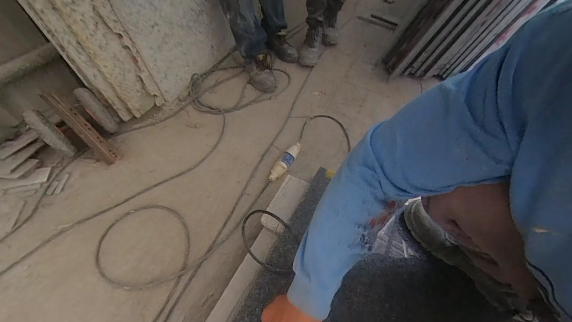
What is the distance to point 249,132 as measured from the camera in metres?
1.040

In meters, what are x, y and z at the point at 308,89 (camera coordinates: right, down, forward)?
(0.113, -0.356, 1.208)

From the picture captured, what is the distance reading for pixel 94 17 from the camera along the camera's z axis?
2.642 feet

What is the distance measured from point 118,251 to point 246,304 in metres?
0.484

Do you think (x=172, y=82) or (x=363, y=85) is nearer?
(x=172, y=82)

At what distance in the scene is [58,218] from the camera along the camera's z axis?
796mm

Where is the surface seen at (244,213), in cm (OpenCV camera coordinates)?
(-14.1, 17.6, 81.7)

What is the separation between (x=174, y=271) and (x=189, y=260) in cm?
4.8

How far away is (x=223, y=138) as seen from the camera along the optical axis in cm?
100.6

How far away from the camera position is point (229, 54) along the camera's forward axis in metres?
1.398

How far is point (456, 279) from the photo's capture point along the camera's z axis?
545 mm

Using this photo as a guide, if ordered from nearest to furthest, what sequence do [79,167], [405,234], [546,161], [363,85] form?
[546,161]
[405,234]
[79,167]
[363,85]

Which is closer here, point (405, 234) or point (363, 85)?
point (405, 234)

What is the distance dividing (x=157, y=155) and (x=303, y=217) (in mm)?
665

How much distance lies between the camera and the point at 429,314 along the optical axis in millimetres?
509

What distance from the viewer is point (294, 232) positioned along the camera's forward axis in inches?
23.71

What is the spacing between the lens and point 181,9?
103.0 cm

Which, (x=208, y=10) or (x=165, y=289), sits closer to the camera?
(x=165, y=289)

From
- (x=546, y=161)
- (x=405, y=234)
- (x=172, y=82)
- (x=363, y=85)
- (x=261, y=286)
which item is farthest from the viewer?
(x=363, y=85)

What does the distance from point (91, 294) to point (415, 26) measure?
1.689 metres

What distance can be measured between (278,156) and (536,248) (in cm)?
81.4

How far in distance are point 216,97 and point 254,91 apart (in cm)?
20.1

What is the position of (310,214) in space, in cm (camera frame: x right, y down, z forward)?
(6.3, 13.9, 63.0)
